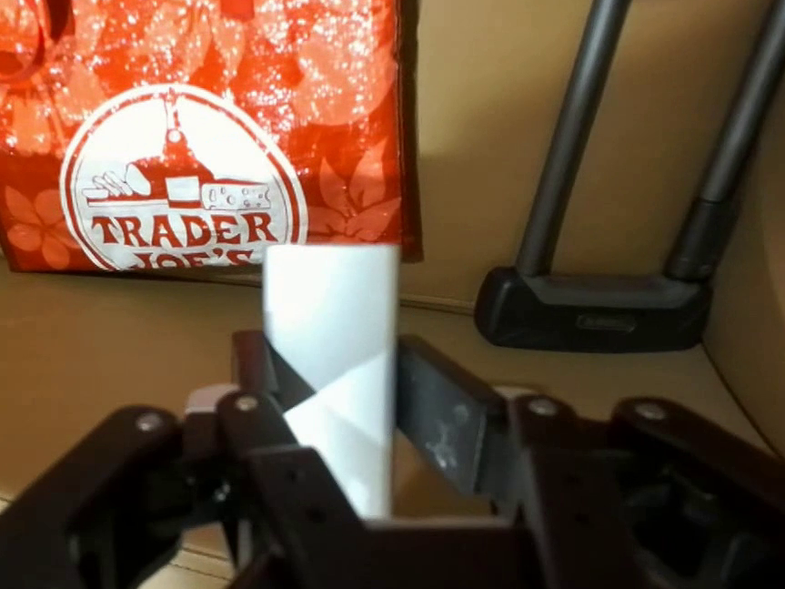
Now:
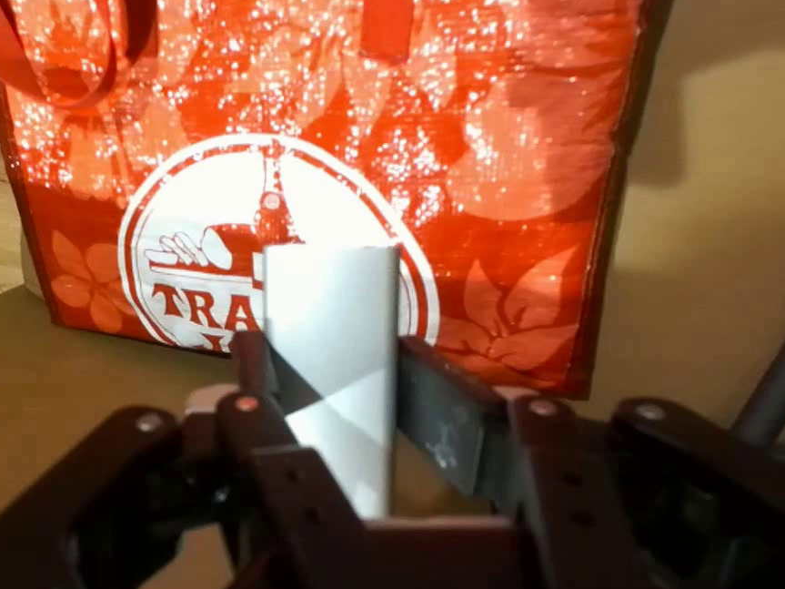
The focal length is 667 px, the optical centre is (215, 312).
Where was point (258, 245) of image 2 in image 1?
[169, 173]
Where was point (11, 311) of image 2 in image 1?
out of view
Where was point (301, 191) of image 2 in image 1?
[194, 125]
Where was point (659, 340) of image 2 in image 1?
[460, 204]
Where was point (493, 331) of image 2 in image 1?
[346, 213]
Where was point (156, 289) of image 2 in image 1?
[95, 221]
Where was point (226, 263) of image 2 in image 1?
[146, 190]
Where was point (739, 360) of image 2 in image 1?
[512, 210]
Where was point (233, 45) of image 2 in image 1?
[131, 19]
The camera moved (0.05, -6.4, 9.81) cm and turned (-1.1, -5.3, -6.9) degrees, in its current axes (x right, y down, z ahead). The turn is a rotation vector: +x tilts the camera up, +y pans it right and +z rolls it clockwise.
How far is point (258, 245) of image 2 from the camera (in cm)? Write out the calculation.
Match in image 1: (169, 173)
Lens distortion: small
Without the rotation = (169, 173) rotated by (1.1, 5.3, 6.9) degrees = (248, 159)
Parallax in y = 159 - 245 = -86 px
Pixels from centre = 159 - 312 = -153 px
Depth = (focal length * move down - pixels from centre * move ahead) / parallax = (667 * (-6.4) - (-153) * 9.81) / (-86) = (-4268.8 - (-1500.93)) / (-86) = -2767.87 / (-86) = 32.2 cm
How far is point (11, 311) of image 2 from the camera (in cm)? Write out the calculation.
Match in image 1: out of view, so can't triangulate
Depth ~ 43.3 cm
